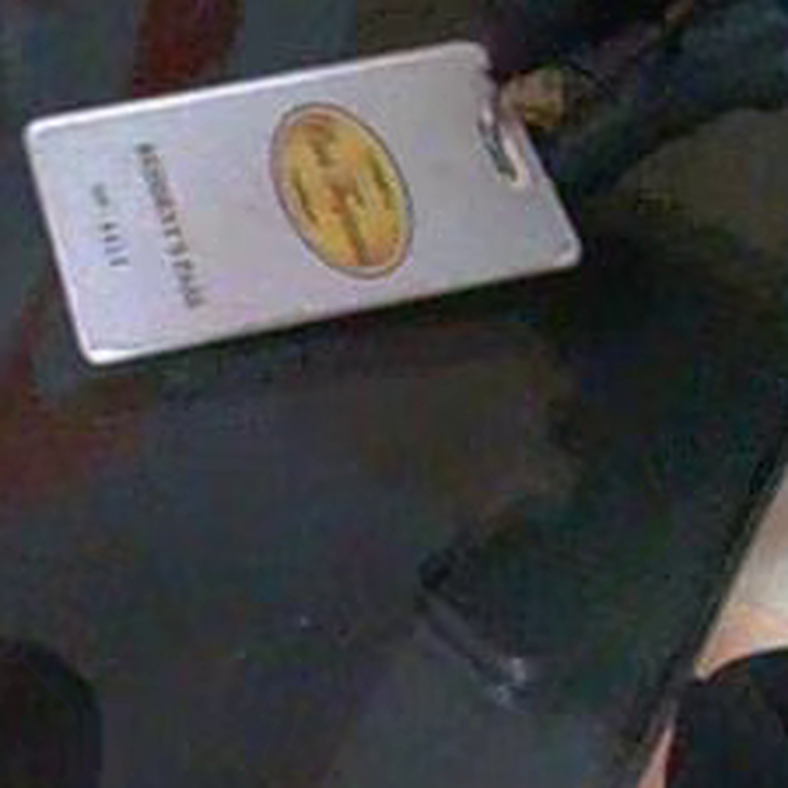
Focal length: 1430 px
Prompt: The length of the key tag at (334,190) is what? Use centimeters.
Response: 8.6 centimeters

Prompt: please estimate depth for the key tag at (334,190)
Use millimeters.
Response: 249 millimeters

